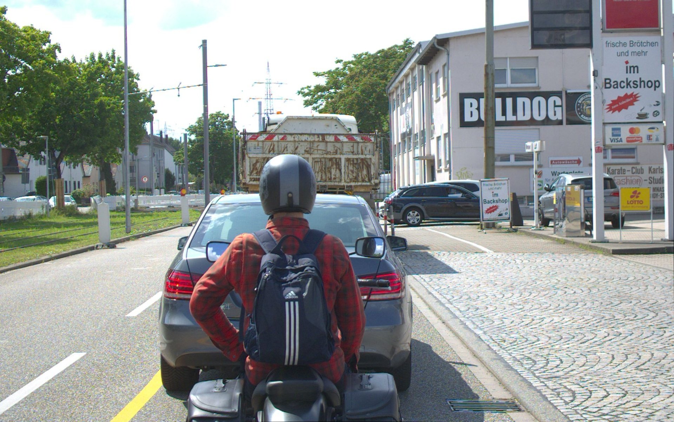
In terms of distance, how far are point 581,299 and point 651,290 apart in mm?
1468

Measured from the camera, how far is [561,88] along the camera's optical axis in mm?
49565

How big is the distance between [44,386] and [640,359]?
4.88m

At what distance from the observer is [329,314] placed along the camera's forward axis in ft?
15.2

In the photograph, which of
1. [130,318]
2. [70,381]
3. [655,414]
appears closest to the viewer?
[655,414]

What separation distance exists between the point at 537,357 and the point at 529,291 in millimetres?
6157

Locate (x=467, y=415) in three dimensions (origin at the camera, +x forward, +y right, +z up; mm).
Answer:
(8335, 921, -1433)

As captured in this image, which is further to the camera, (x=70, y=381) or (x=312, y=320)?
(x=70, y=381)

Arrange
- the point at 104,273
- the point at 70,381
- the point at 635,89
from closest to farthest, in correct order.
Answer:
the point at 70,381 < the point at 104,273 < the point at 635,89

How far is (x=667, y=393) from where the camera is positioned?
8569 millimetres

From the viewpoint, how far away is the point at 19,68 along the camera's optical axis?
57233 mm

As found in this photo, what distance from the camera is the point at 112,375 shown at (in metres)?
9.85

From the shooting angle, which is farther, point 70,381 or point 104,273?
point 104,273

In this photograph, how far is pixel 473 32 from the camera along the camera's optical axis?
49.2 meters

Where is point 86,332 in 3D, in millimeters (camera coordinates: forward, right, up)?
(12723, -2625, -1316)

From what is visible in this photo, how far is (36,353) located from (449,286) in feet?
26.3

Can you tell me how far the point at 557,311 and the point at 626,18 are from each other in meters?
13.1

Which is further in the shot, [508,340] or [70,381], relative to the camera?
[508,340]

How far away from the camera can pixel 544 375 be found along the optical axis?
9626 millimetres

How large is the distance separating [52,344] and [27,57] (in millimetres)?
52081

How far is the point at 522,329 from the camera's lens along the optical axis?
41.2 ft

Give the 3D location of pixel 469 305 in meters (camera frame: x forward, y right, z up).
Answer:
(15.02, 1.68, -1.23)

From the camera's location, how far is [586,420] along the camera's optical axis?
7.81 meters
